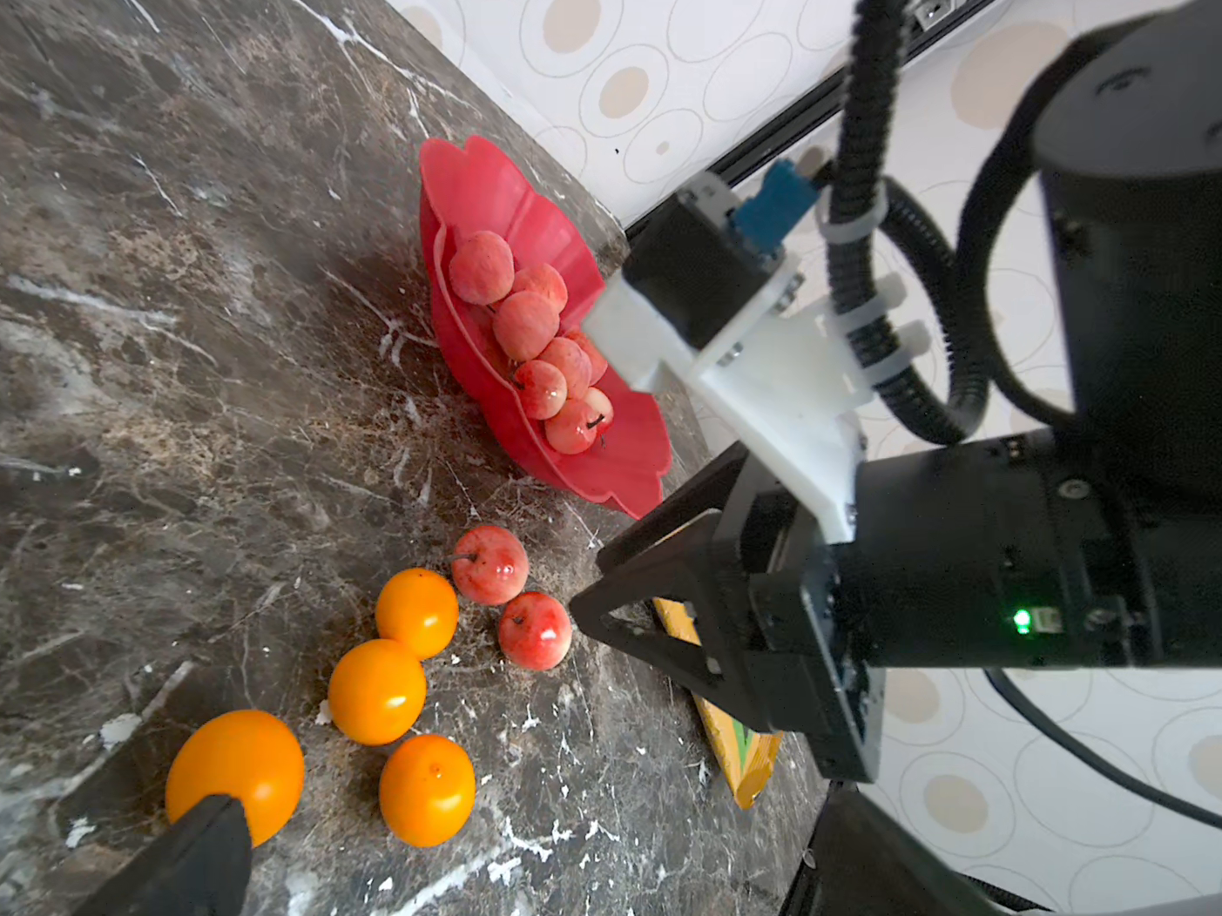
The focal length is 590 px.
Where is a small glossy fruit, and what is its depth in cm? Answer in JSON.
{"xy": [377, 683], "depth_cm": 19.5}
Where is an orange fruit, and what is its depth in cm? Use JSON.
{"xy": [238, 759], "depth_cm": 15.1}
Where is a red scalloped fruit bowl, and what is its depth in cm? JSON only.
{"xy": [476, 193], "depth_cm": 38.1}
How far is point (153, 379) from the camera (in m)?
0.200
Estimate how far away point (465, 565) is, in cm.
26.7
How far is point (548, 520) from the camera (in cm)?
36.9
